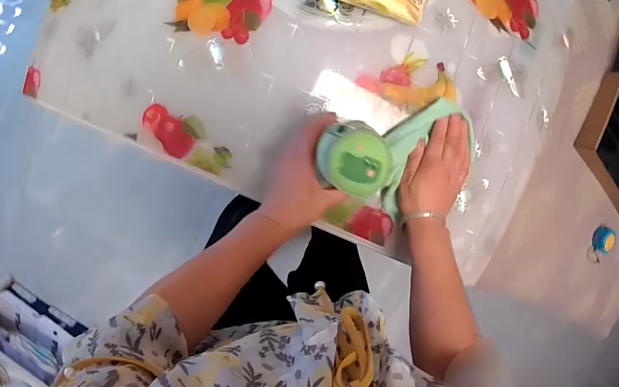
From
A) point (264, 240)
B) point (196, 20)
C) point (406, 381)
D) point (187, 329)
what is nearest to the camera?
point (406, 381)

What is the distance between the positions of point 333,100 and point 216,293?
0.28m

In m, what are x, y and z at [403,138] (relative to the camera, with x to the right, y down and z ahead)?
(0.124, -0.071, 0.455)

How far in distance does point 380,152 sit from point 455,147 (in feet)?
0.62

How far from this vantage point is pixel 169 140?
1.496 feet

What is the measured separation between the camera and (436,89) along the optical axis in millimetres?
454

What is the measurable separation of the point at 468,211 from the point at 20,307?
1.85m

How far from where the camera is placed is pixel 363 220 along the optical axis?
490 millimetres

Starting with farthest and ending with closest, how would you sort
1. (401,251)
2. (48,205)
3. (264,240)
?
(48,205), (401,251), (264,240)

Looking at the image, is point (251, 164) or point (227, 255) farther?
point (251, 164)

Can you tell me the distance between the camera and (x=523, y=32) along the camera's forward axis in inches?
17.12

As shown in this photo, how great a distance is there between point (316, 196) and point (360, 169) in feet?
0.30

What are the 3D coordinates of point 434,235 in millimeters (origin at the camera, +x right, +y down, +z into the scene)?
(154, 52, 420)

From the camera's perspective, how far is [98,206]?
124.3 cm

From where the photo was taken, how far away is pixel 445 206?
0.44m

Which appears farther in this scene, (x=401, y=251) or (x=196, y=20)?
(x=401, y=251)

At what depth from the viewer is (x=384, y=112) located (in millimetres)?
459

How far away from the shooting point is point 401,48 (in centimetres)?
43.8

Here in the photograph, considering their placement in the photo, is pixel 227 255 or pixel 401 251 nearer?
pixel 227 255

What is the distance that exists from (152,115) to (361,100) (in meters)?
0.28

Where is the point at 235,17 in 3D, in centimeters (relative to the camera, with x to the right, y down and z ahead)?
(-9.3, -23.1, 42.1)

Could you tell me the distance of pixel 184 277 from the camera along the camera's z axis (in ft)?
1.02

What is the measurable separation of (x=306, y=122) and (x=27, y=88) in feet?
1.47
